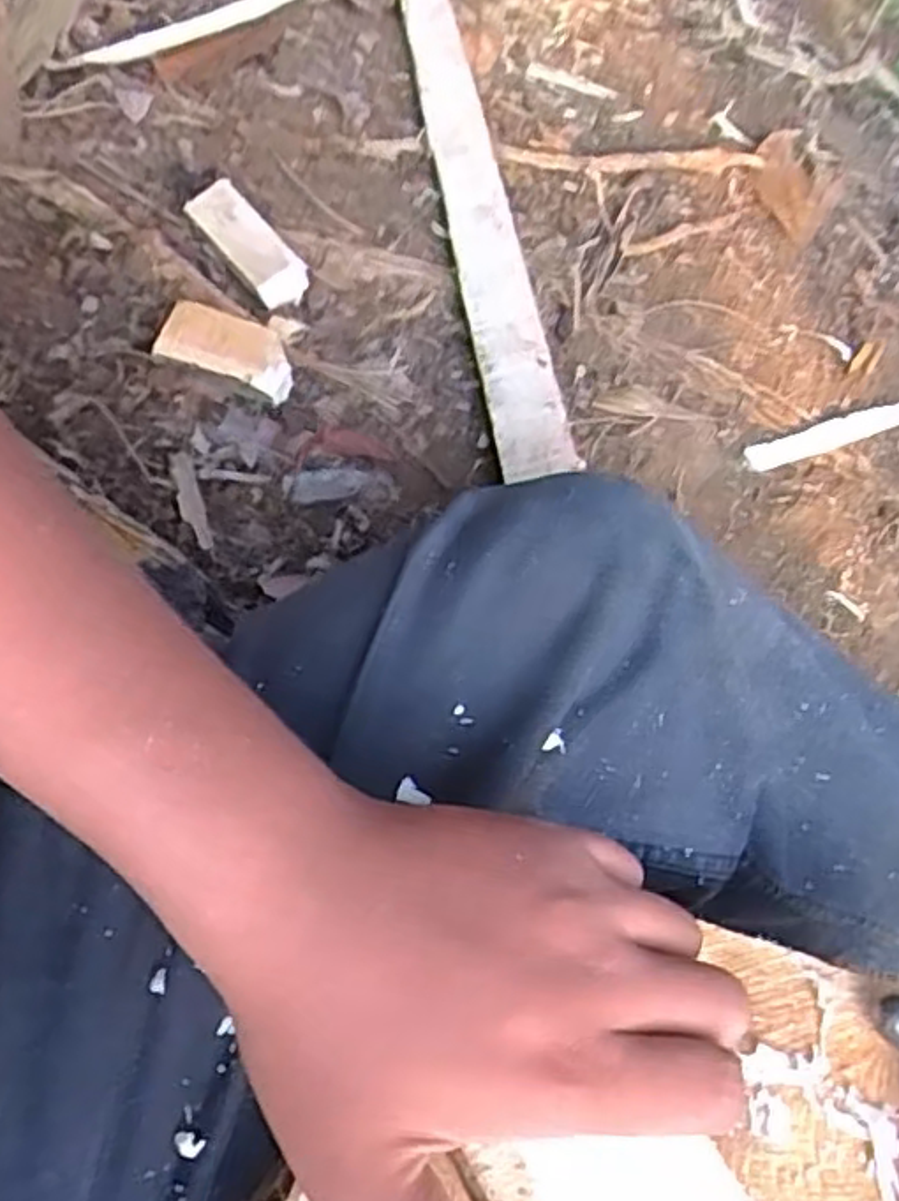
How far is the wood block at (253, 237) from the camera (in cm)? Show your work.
Edges: (201, 191), (300, 303)
True size ≈ 10.5 cm
Apparent size = √((300 − 201)² + (303 − 191)²) = 149 px
Focal length ≈ 1020 px
Depth = focal length × true size ÷ apparent size = 1020 × 10.5 ÷ 149 = 71.9 cm
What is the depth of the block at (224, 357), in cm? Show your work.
Edges: (160, 327), (293, 382)
True size ≈ 9.4 cm
Apparent size = √((293 − 160)² + (382 − 327)²) = 144 px
Depth = focal length × true size ÷ apparent size = 1020 × 9.4 ÷ 144 = 66.6 cm
